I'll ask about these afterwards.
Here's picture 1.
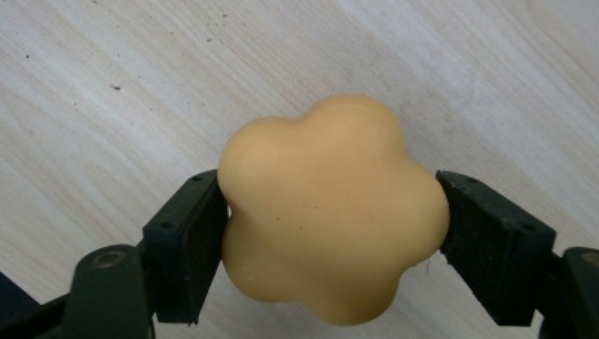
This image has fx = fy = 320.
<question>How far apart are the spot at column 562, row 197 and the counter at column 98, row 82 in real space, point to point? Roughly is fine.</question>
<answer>roughly 8 inches</answer>
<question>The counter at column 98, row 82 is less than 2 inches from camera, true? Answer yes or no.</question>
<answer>no</answer>
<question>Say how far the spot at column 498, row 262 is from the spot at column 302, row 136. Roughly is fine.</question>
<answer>roughly 2 inches</answer>
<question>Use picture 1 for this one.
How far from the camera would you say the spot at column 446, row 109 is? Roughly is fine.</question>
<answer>roughly 5 inches</answer>
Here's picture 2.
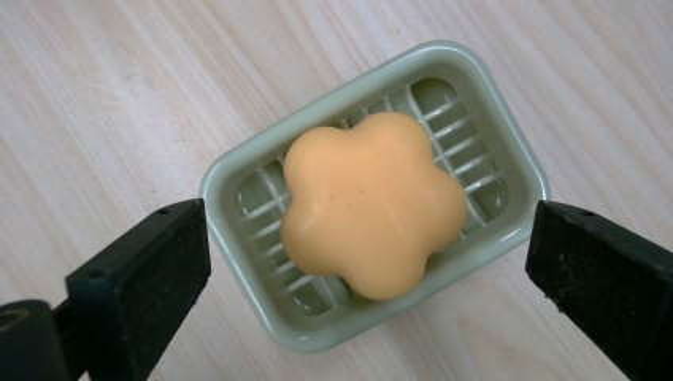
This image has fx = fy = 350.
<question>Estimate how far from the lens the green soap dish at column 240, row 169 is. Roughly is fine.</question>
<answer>roughly 5 inches</answer>
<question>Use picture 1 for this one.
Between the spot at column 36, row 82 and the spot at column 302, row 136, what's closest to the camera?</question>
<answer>the spot at column 302, row 136</answer>
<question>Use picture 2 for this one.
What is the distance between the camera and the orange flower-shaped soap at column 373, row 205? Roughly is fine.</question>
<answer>roughly 4 inches</answer>
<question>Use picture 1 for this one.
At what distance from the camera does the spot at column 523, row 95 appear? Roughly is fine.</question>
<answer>roughly 5 inches</answer>
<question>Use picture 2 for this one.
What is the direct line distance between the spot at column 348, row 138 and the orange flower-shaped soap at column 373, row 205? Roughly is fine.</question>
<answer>roughly 1 inch</answer>
